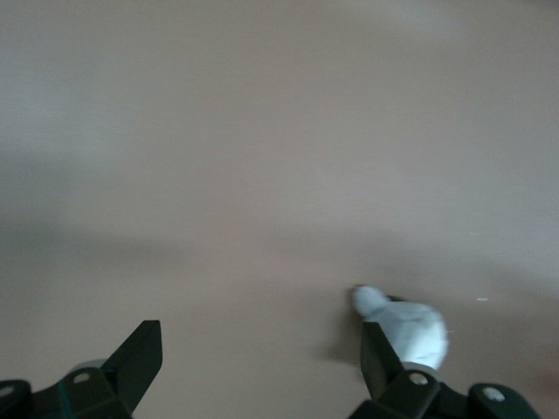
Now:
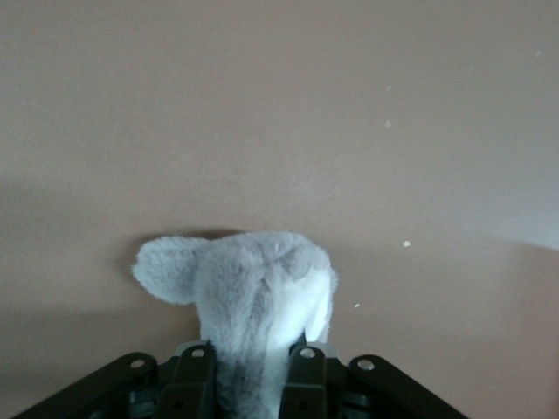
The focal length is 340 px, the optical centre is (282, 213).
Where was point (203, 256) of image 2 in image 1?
[382, 305]
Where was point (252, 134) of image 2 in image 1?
[401, 245]
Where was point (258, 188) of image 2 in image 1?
[402, 270]
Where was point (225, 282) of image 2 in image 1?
[396, 320]
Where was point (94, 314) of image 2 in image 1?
[331, 324]
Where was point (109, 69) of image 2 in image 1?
[344, 222]
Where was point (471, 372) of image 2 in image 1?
[522, 379]
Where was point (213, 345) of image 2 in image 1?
on the gripper
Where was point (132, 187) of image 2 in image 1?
[349, 271]
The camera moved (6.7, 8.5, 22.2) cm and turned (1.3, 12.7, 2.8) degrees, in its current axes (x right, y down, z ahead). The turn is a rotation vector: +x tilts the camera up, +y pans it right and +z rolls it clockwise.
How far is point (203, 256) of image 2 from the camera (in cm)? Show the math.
Match in image 1: (382, 305)
Lens distortion: small
Without the rotation = (382, 305) rotated by (-1.3, -12.7, -2.8) degrees = (309, 306)
Parallax in x = 309 - 203 = 106 px
Pixels from centre = 309 - 282 = 27 px
Depth = (focal length · move right - pixels from centre · move ahead) / parallax = (340 · 6.7 - 27 · 22.2) / 106 = (2278 - 599.4) / 106 = 1678.6 / 106 = 15.8 cm
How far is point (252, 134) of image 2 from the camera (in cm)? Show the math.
Match in image 1: (401, 245)
Lens distortion: small
Without the rotation = (401, 245) rotated by (-1.3, -12.7, -2.8) degrees = (323, 247)
Parallax in y = 247 - 134 = 113 px
Pixels from centre = 247 - 213 = 34 px
Depth = (focal length · move down - pixels from centre · move ahead) / parallax = (340 · 8.5 - 34 · 22.2) / 113 = (2890 - 754.8) / 113 = 2135.2 / 113 = 18.9 cm
